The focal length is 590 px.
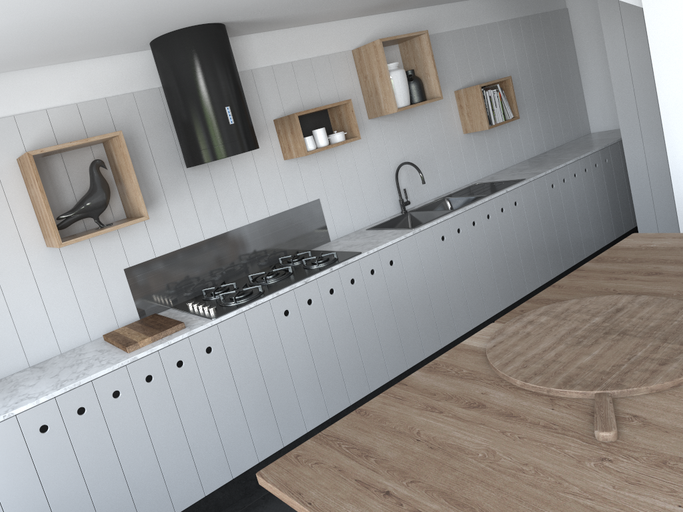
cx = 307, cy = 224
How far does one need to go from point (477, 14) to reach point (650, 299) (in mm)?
3639

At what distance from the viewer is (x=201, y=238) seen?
11.2ft

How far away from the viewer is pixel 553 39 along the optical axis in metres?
5.36

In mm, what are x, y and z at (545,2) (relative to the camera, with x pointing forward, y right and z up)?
(5312, 2137, 2003)

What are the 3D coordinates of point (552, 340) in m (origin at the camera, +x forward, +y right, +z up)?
(1.65, 0.69, -0.32)

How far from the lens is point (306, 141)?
3.55 meters

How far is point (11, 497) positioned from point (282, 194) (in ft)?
7.00

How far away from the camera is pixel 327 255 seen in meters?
3.46

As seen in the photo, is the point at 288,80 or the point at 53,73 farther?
the point at 288,80

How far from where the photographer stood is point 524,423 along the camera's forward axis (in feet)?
4.38

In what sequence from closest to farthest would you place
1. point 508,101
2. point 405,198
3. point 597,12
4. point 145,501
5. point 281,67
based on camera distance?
point 145,501 → point 281,67 → point 405,198 → point 508,101 → point 597,12

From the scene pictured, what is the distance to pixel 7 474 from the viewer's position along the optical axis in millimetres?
2316

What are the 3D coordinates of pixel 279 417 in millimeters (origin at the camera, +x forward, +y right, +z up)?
(3016, -142, -986)

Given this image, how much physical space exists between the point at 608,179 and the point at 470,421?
4.05m

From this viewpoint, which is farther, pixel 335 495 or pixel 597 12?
pixel 597 12

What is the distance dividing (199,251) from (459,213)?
5.47ft

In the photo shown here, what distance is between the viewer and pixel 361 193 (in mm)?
4075

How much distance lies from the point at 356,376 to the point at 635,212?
9.43 feet

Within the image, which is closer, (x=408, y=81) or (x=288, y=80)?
(x=288, y=80)

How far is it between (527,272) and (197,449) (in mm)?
2610

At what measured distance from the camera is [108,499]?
2532 mm

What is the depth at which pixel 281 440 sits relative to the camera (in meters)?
3.02

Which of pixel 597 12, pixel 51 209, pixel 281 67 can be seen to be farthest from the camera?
pixel 597 12
